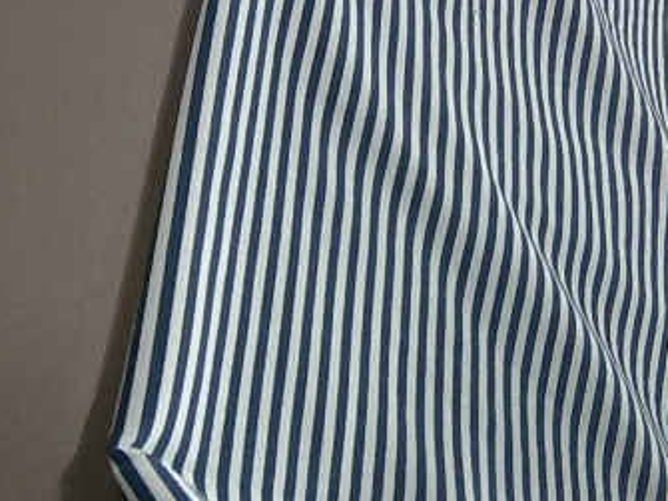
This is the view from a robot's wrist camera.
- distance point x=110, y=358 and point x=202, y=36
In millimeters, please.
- Approximately 93mm.
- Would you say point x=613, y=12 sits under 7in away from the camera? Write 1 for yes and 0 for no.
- 0
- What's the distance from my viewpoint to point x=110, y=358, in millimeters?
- Approximately 209mm.
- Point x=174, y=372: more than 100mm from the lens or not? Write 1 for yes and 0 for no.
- 1
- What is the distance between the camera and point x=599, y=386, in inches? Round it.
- Approximately 11in.
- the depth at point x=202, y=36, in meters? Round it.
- Approximately 0.25m.
